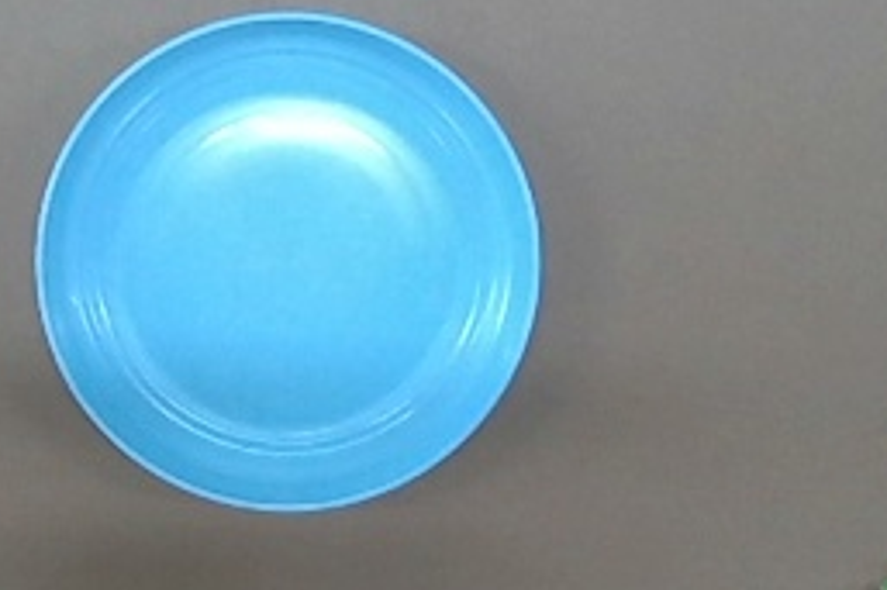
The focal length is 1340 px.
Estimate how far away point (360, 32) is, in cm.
51.3
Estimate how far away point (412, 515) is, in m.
0.56
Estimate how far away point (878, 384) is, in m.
0.56
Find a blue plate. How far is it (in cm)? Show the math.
Position in the image: (288, 225)
Edge pixels: (39, 262), (536, 262)
Span in the image = 536 - 39 = 497 px
True span ≈ 19.6 cm
Depth = focal length * true span / span in the image = 1340 * 19.6 / 497 = 52.8 cm
